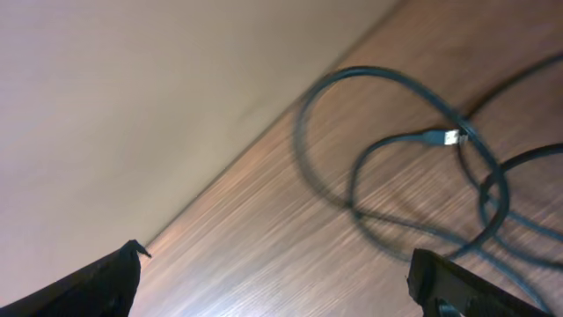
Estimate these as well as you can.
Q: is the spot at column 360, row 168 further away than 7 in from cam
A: yes
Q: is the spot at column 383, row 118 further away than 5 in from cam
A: yes
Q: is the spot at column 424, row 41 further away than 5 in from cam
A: yes
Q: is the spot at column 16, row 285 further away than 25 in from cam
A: no
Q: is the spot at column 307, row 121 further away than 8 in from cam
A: yes
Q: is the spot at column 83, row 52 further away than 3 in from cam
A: yes
